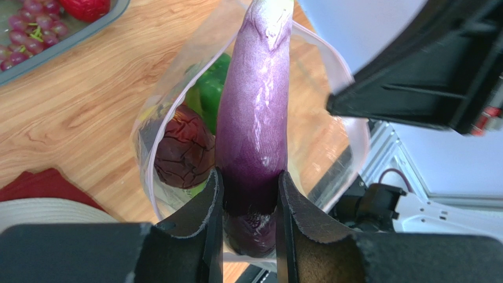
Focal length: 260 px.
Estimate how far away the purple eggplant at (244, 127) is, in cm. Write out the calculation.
True size ≈ 3.8 cm
Endpoints: (216, 126), (286, 129)
Size in the image = sqrt((286 - 216)^2 + (129 - 126)^2) = 70 px
Distance from the camera = focal length * true size / size in the image = 260 * 3.8 / 70 = 14.1 cm
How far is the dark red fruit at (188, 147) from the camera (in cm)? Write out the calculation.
True size ≈ 6.2 cm
Endpoints: (173, 186), (201, 118)
Size in the image = sqrt((201 - 173)^2 + (186 - 118)^2) = 74 px
Distance from the camera = focal length * true size / size in the image = 260 * 6.2 / 74 = 21.8 cm
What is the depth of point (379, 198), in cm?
46.3
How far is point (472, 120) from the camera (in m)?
0.157
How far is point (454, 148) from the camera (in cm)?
64.8
